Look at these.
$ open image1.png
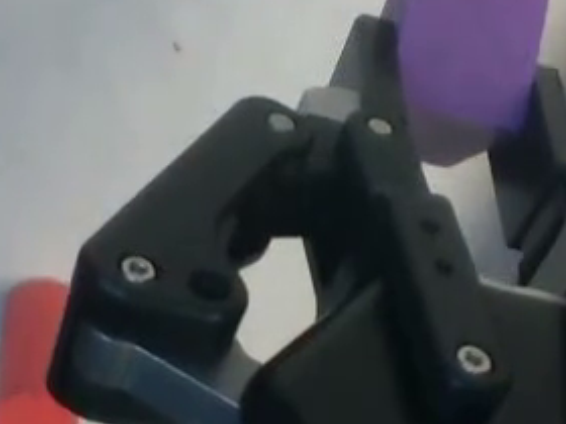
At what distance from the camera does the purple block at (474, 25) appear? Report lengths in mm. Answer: 240
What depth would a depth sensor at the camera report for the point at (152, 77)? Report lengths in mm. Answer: 394
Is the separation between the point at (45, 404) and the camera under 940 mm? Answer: Yep
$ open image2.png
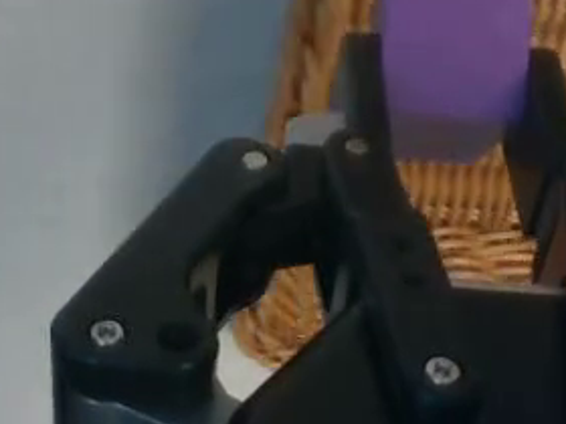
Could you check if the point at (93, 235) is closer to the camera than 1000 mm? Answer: Yep
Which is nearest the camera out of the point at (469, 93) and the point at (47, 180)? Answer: point at (469, 93)
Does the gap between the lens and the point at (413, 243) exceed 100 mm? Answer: Yep
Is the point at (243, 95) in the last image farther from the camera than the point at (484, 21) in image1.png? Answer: Yep
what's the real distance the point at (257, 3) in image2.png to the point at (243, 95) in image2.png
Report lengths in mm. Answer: 34
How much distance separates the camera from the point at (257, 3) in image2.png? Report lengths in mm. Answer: 397
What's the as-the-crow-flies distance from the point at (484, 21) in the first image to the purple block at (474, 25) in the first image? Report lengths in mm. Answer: 2
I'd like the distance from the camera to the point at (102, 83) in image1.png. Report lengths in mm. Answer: 394
